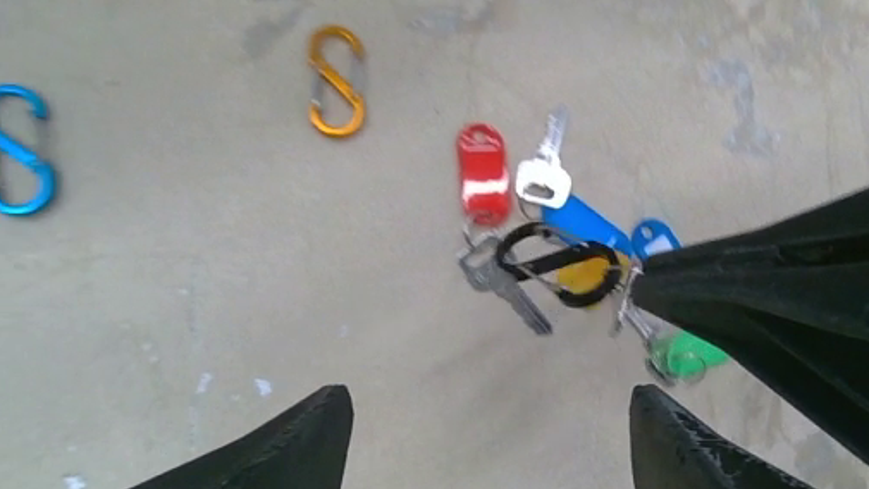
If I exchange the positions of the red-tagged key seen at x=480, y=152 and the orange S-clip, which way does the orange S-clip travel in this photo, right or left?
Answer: right
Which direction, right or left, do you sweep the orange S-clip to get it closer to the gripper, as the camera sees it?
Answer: right
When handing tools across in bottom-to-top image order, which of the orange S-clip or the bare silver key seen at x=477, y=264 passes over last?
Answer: the orange S-clip
